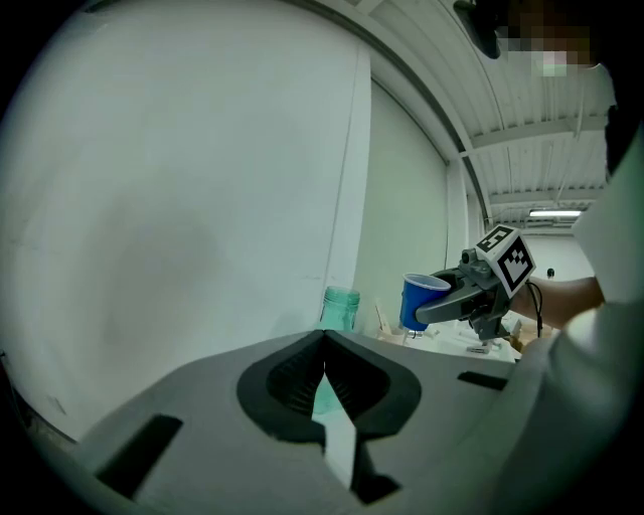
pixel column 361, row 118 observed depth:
43.9 cm
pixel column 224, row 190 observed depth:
25.6 cm
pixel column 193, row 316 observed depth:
23.0 cm
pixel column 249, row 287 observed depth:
28.7 cm
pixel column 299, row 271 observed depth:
34.1 cm
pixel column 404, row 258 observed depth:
77.2 cm
